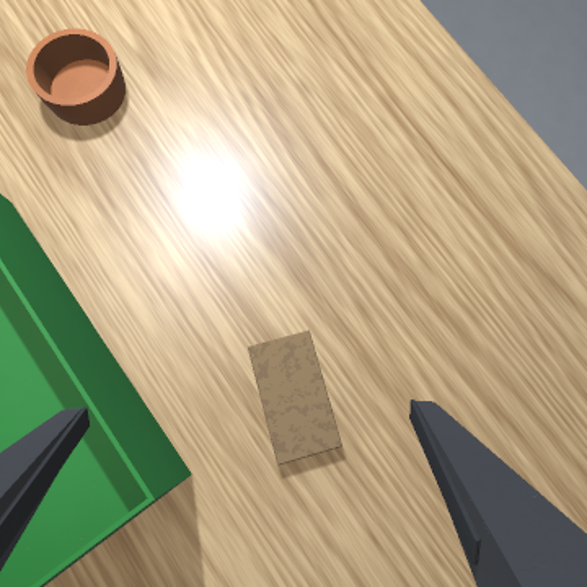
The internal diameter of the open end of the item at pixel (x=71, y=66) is 4.4 cm.
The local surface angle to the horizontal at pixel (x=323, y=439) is 0 degrees.
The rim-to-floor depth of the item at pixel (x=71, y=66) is 2.1 cm.
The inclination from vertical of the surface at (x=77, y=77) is 90 degrees.
